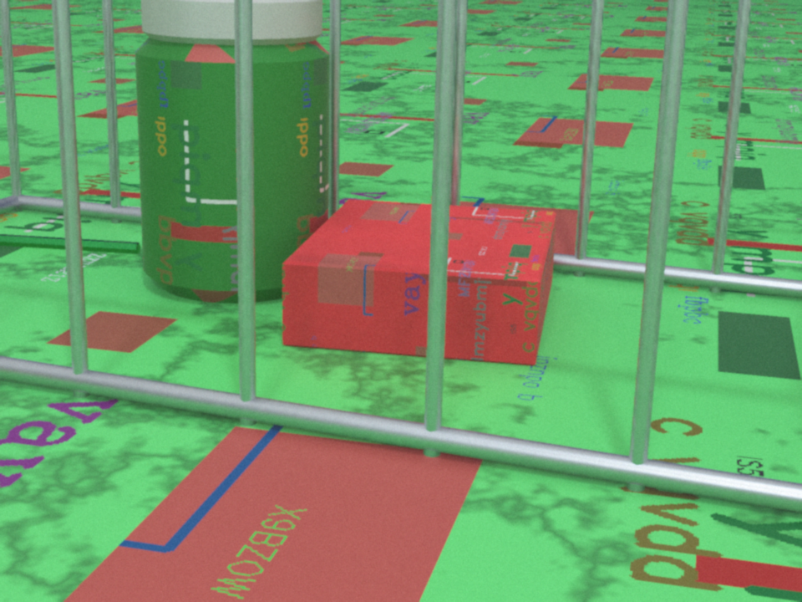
The jar at (205, 142) sits 15.2 inches from the camera.
The jar at (205, 142) and the box at (387, 278) sit about 3.1 inches from each other.
The point at (561, 319) and the point at (502, 507) sit about 5.5 inches from each other.
From where the picture was taken, the box at (387, 278) is about 14.0 inches away.
The point at (502, 507) is at a depth of 10.6 inches.
The distance from the point at (406, 285) to the point at (85, 481) is 4.6 inches.
The Euclidean distance from the point at (647, 269) to the point at (419, 517) measures 2.8 inches.
